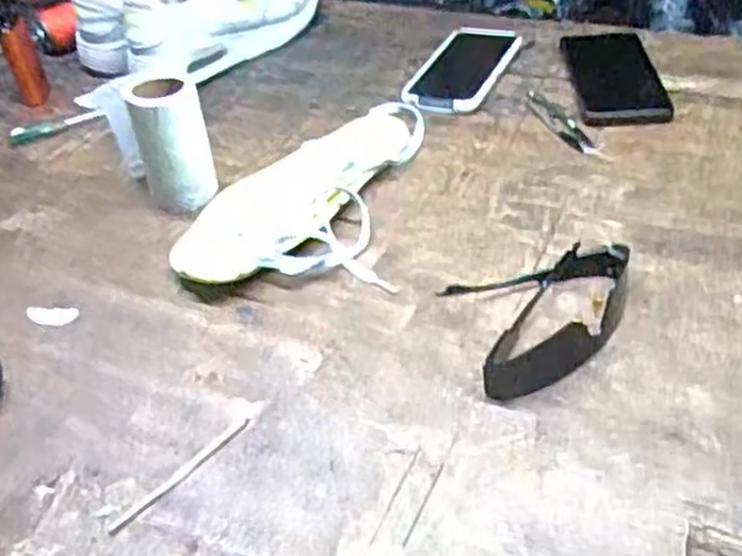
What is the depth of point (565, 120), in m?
0.699
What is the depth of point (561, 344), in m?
0.492
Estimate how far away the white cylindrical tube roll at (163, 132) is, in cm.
64.4
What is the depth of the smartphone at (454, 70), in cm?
78.4
